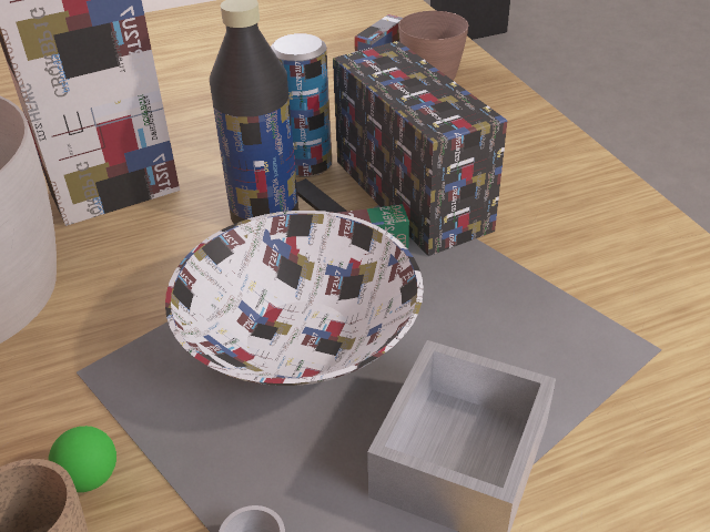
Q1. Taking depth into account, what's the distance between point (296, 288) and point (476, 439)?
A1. Around 20.1 centimeters

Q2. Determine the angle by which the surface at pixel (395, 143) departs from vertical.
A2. Around 0°

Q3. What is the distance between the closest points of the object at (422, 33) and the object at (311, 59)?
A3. Around 17.7 centimeters

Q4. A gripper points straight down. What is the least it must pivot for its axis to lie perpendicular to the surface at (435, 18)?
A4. Around 84°

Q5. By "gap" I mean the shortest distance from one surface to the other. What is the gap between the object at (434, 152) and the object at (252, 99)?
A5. Around 6.6 centimeters

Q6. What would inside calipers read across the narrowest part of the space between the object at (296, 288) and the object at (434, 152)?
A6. Around 5.4 centimeters

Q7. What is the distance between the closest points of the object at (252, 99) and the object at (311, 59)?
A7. Around 3.0 centimeters

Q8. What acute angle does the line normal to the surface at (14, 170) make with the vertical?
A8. Around 90°

